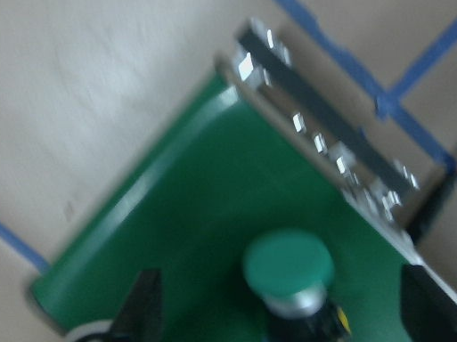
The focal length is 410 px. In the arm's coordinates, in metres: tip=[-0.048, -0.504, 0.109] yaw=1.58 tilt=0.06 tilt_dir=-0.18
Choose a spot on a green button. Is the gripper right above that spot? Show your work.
Green button: pixel (288, 261)
Spot straight below the gripper: (271, 225)
Gap right in the image: about 0.007 m
Gap up in the image: about -0.017 m
Image right, in the arm's axes = (cos(yaw), sin(yaw)) = (cos(1.58), sin(1.58)) = (-0.009, 1.000)
Image up, in the arm's axes = (-sin(yaw), cos(yaw)) = (-1.000, -0.009)
Move = gap right * image right + gap up * image up = 0.007 * (-0.009, 1.000) + (-0.017) * (-1.000, -0.009) = (0.017, 0.007) m
New position = tip + move = (-0.048, -0.504) + (0.017, 0.007) = (-0.031, -0.497) m
Length of the move = sqrt(0.017^2 + 0.007^2) = 0.018 m
Lined up (within 0.02 m)? 0.018 < 0.02, so yes
